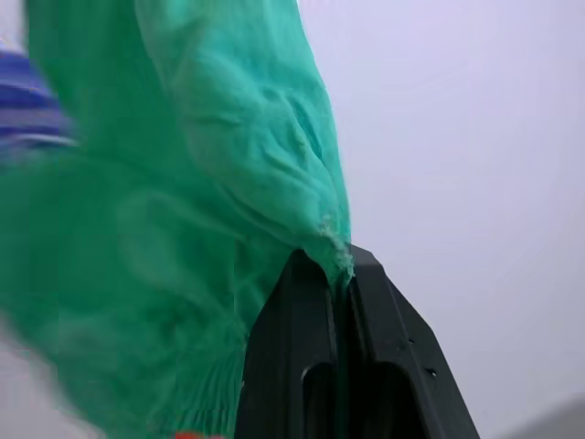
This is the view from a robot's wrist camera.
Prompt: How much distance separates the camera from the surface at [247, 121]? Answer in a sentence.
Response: The range from the camera to the surface at [247, 121] is 83 millimeters.

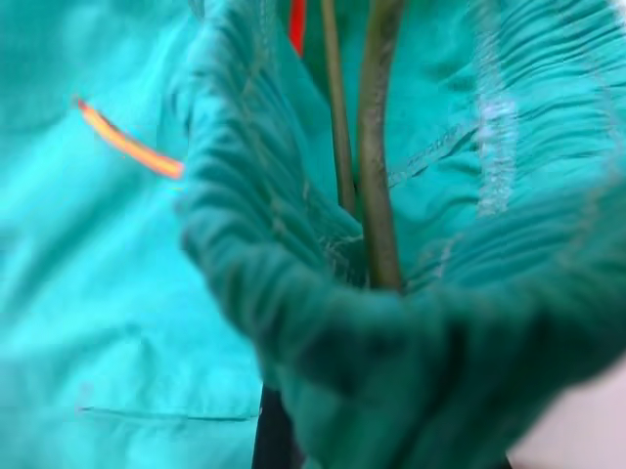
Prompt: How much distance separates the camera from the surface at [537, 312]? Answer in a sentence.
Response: The range from the camera to the surface at [537, 312] is 99 millimeters.

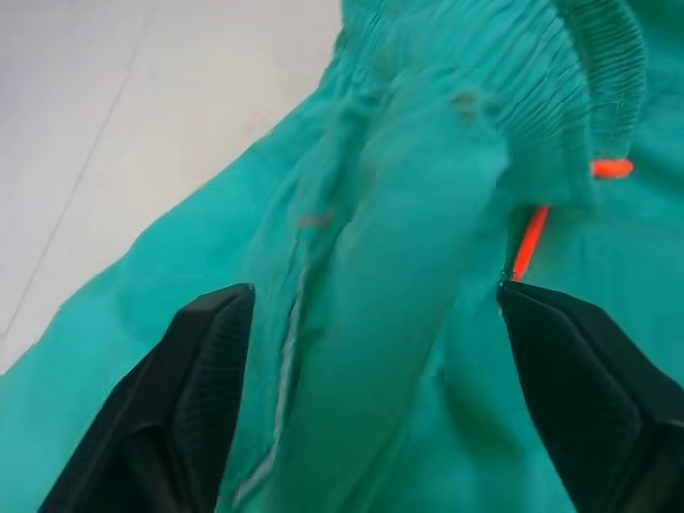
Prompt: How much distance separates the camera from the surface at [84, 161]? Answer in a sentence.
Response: The range from the camera to the surface at [84, 161] is 289 millimeters.

